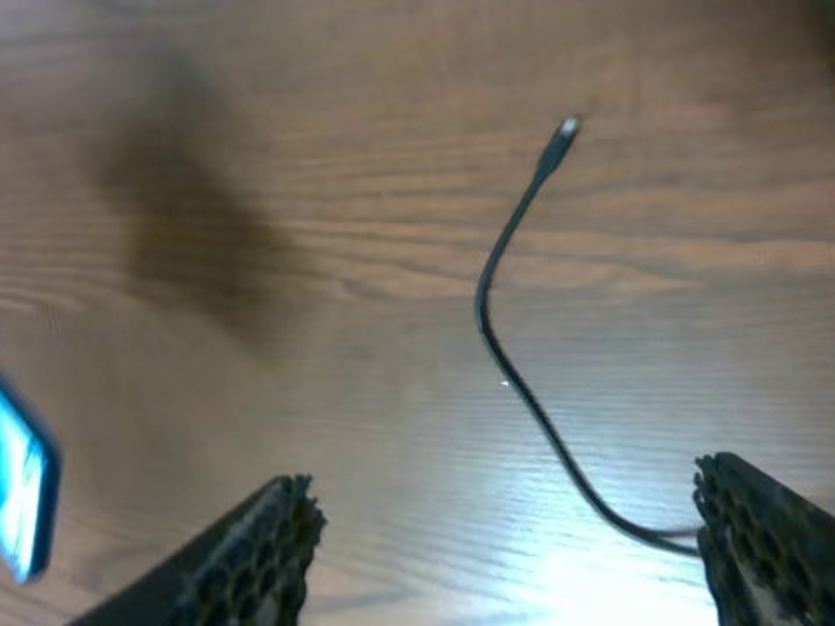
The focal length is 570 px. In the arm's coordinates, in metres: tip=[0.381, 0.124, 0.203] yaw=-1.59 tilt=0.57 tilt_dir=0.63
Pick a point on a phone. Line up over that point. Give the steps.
Phone: pixel (7, 454)
Spot straight below the gripper: (636, 386)
Gap right in the picture ≈ -0.248 m
Gap up in the picture ≈ -0.026 m
Picture right, in the arm's axes = (cos(yaw), sin(yaw)) = (cos(-1.59), sin(-1.59)) = (-0.019, -1.000)
Picture up, in the arm's axes = (-sin(yaw), cos(yaw)) = (1.000, -0.019)
Move = gap right · picture right + gap up · picture up = -0.248 · (-0.019, -1.000) + (-0.026) · (1.000, -0.019) = (-0.021, 0.248) m
Goal = tip + move = (0.381, 0.124) + (-0.021, 0.248) = (0.360, 0.372) m
Length of the move = √((-0.021)² + 0.248²) = 0.249 m
Lined up to begin with (within 0.02 m)? 0.249 ≥ 0.02, so no
